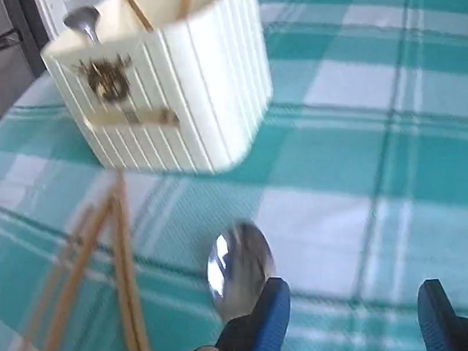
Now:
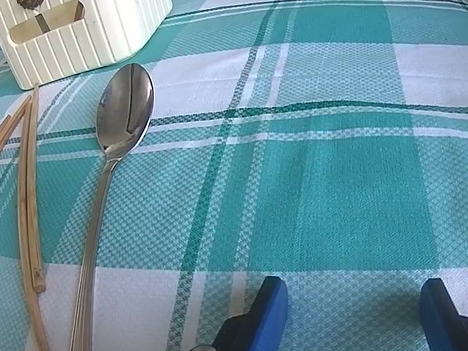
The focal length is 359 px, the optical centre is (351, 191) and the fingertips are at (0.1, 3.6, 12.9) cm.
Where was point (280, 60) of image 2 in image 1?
[403, 229]
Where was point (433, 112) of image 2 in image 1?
out of view
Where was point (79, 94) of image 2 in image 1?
[176, 210]
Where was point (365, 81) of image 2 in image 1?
out of view
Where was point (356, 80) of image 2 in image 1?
out of view
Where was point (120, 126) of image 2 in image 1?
[240, 311]
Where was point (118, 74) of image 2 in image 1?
[233, 246]
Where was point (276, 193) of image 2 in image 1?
out of view
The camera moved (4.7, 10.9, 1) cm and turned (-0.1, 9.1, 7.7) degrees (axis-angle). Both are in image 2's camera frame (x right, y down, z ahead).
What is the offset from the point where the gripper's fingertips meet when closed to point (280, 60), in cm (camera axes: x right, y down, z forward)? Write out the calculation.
Same point in image 1: (403, 229)
Lens distortion: small
Without the rotation = (403, 229) rotated by (0.1, -9.1, -7.7) degrees = (350, 225)
Parallax in y = 225 - 60 = 165 px
Pixels from centre = 225 - 191 = 34 px
Depth = (focal length * move down - pixels from centre * move ahead) / parallax = (359 * 10.9 - 34 * 1) / 165 = (3913.1 - 34) / 165 = 3879.1 / 165 = 23.5 cm
Right of the camera ~ -4.9 cm
Down from the camera ~ -9.1 cm
From the fingertips = (right, down, depth) - fingertips = (-4.9, -9.1, 23.5) - (0.1, 3.6, 12.9) = (-5.0, -12.7, 10.6) cm
Between the fingers? no
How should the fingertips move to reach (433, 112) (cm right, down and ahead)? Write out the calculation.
Same point in image 1: out of view, so can't triangulate
Depth ~ 19.1 cm
Right of the camera ~ 4.6 cm
Down from the camera ~ -4.3 cm
From the fingertips = (right, down, depth) - fingertips = (4.6, -4.3, 19.1) - (0.1, 3.6, 12.9) = (4.5, -7.9, 6.2) cm
Between the fingers? no
